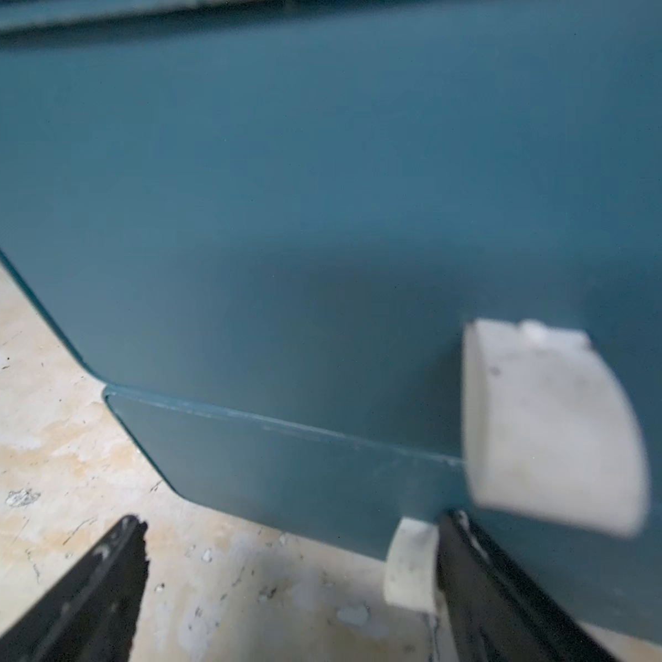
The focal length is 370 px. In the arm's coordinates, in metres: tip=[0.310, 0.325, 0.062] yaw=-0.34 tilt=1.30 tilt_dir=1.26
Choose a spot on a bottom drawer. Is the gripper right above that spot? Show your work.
Bottom drawer: pixel (309, 470)
Going straight down, the gripper lands at: (298, 593)
Offset right in the image: about 0.008 m
Offset up in the image: about 0.013 m
Image right, in the arm's axes = (cos(yaw), sin(yaw)) = (cos(-0.34), sin(-0.34)) = (0.943, -0.333)
Image up, in the arm's axes = (-sin(yaw), cos(yaw)) = (0.333, 0.943)
Move = offset right * image right + offset up * image up = 0.008 * (0.943, -0.333) + 0.013 * (0.333, 0.943) = (0.012, 0.010) m
Goal = tip + move = (0.310, 0.325) + (0.012, 0.010) = (0.322, 0.335) m
Length of the move = sqrt(0.012^2 + 0.010^2) = 0.016 m
Lined up (within 0.02 m)? 0.016 < 0.02, so yes
